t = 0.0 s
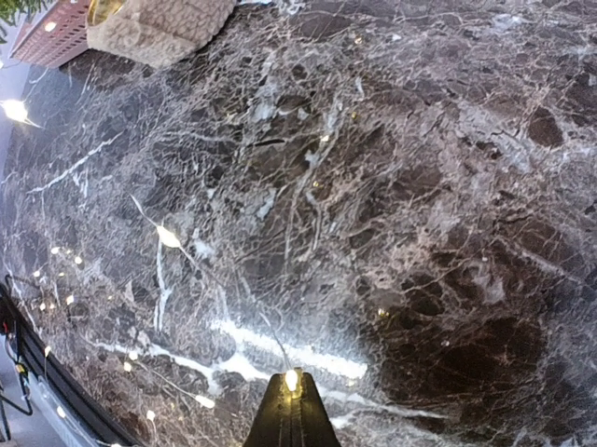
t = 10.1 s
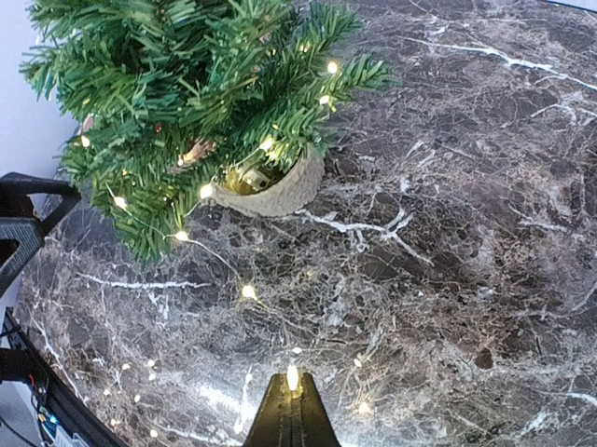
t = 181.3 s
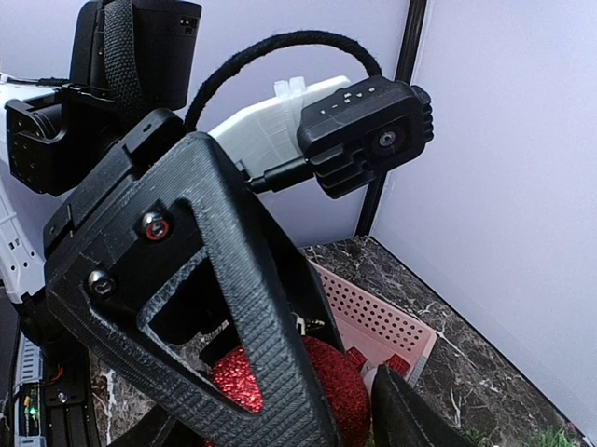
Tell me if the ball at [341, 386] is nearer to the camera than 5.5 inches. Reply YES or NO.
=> YES
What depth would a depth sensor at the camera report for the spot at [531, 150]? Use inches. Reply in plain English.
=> Its depth is about 18.4 inches.
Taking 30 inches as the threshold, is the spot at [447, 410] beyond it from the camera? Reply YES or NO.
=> NO
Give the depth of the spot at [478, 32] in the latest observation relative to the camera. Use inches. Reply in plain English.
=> 19.9 inches from the camera.
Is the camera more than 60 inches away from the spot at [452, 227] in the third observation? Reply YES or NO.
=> NO
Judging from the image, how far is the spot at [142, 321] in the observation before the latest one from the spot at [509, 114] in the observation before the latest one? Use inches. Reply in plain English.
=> The distance is about 18.5 inches.
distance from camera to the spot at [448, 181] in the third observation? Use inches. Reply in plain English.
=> That's 25.5 inches.
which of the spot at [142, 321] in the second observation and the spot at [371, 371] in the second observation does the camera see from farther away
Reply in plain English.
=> The spot at [142, 321] in the second observation is farther.
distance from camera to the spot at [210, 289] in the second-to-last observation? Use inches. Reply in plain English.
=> Depth: 12.7 inches.
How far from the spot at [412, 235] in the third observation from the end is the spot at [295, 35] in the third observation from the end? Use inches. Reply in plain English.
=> Around 4.8 inches.
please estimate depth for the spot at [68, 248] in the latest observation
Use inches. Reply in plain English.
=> Around 3.1 inches.
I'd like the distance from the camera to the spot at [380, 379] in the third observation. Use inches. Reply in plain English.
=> 3.5 inches, roughly.
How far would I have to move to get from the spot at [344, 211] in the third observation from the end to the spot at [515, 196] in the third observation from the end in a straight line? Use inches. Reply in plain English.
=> It comes to 2.8 inches.
